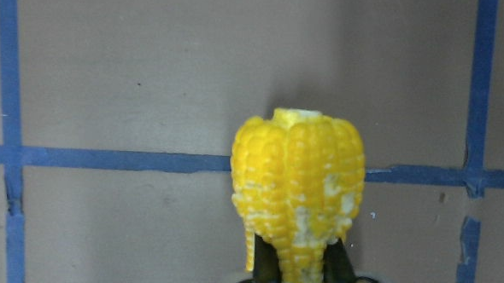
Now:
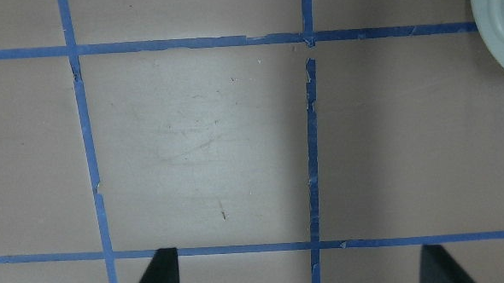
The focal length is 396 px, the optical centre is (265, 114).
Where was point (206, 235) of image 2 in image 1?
out of view
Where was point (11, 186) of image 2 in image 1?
out of view
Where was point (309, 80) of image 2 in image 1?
[466, 260]
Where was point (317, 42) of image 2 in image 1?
[488, 189]
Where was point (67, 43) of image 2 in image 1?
[6, 141]
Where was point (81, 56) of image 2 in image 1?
[28, 168]
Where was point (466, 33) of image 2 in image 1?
out of view
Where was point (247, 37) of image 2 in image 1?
hidden
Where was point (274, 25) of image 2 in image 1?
[411, 149]
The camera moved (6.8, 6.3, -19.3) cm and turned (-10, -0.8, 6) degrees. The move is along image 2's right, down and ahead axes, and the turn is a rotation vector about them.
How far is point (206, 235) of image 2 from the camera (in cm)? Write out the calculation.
Same point in image 1: out of view, so can't triangulate
Estimated depth: about 45.8 cm
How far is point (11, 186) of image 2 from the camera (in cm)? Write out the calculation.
Same point in image 1: out of view, so can't triangulate
Estimated depth: about 44.2 cm
